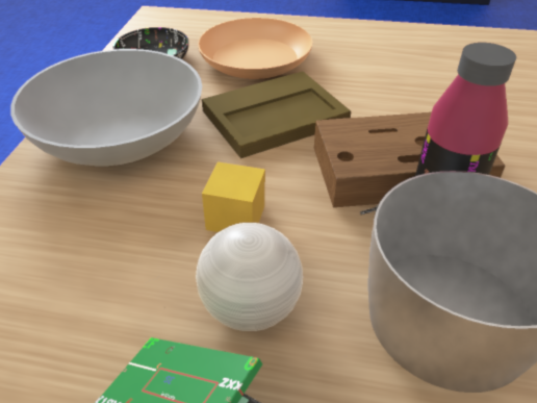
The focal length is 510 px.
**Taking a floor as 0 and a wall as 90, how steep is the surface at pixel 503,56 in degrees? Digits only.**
0

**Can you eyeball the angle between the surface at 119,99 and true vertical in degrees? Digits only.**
58

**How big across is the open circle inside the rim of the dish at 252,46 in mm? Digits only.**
129

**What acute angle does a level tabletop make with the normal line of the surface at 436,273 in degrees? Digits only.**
90

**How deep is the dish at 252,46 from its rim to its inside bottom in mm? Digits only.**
20

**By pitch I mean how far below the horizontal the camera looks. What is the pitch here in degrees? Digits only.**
43

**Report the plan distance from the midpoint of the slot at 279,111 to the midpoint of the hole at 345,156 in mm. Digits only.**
105

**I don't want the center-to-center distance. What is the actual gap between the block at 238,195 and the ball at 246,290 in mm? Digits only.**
30

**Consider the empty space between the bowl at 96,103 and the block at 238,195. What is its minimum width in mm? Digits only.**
53

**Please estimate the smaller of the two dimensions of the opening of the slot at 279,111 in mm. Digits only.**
45

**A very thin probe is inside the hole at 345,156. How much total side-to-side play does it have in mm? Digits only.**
13

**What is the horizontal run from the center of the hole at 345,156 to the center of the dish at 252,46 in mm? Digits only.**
239

